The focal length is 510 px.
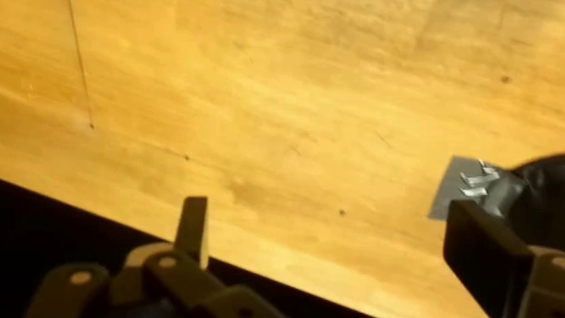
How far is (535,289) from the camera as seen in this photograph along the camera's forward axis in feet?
0.35

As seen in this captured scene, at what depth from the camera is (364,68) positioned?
30.7cm

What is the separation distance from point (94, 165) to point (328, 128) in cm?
23.9

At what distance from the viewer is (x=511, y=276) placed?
135mm

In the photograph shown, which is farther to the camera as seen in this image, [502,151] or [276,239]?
[276,239]

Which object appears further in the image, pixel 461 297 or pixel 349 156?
pixel 461 297

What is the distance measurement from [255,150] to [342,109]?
83 millimetres

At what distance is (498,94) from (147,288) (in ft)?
0.82

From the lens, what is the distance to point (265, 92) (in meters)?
0.34

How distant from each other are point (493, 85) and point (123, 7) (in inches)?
8.97

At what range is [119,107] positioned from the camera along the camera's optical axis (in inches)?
15.56

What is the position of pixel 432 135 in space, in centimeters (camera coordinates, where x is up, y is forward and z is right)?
(1.5, 33.5, 9.4)

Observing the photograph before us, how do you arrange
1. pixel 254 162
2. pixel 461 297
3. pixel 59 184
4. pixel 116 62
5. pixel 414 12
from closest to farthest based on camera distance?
pixel 414 12 < pixel 116 62 < pixel 254 162 < pixel 461 297 < pixel 59 184

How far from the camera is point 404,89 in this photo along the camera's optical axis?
0.31 metres

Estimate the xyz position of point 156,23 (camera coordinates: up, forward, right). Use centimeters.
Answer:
(8.8, 32.1, -8.2)

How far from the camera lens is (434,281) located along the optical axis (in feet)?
1.49

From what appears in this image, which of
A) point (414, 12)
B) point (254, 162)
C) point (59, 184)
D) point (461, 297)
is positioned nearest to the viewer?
point (414, 12)

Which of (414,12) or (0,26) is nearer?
(414,12)

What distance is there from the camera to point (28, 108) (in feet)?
1.42

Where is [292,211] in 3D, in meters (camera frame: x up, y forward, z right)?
(-0.044, 0.433, 0.007)

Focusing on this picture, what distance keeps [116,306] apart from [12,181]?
1.660 feet

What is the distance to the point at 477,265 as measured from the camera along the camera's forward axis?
150 millimetres

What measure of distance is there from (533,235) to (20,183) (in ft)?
1.61
